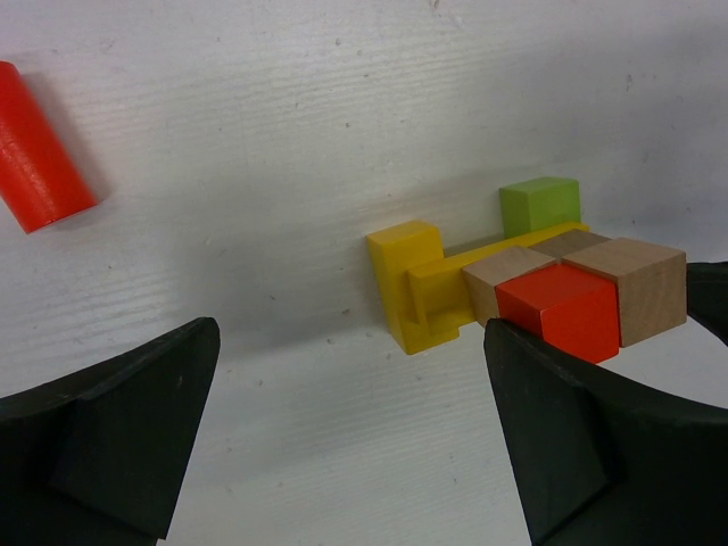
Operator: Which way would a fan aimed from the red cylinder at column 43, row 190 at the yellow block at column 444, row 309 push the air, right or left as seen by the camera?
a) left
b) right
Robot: b) right
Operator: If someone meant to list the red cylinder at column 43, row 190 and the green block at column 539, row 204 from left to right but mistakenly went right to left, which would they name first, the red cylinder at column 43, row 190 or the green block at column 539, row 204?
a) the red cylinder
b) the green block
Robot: b) the green block
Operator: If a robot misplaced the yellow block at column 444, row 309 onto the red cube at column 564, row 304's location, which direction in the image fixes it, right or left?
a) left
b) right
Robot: a) left
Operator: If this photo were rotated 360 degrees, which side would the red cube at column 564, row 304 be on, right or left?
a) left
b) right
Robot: b) right
